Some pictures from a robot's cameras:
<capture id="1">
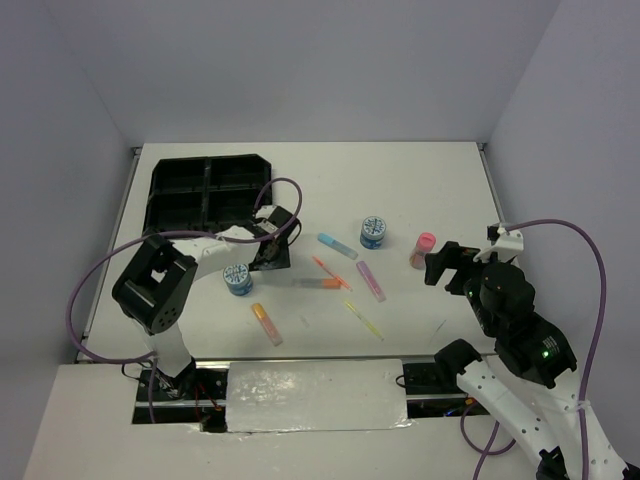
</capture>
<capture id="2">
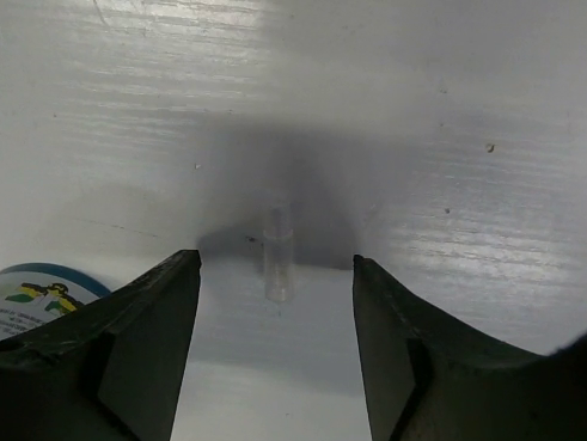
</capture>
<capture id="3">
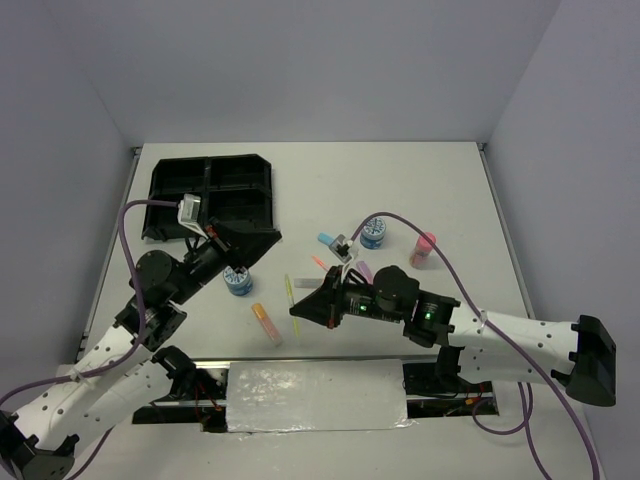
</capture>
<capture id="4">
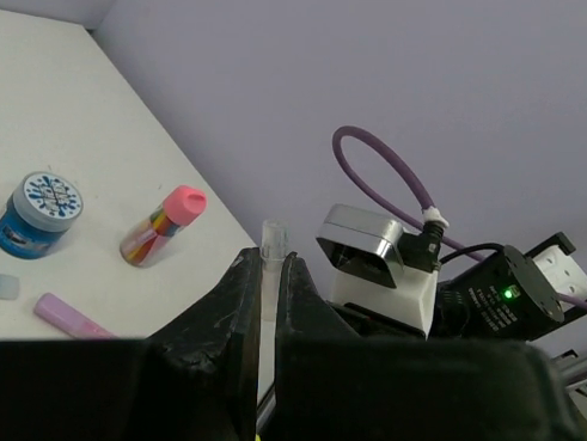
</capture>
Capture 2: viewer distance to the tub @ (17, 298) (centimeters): 14.2
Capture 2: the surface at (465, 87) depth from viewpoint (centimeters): 13.3
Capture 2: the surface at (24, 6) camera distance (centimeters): 12.7
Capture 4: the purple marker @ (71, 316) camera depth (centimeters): 46.6
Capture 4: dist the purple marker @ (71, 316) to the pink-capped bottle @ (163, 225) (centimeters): 14.3
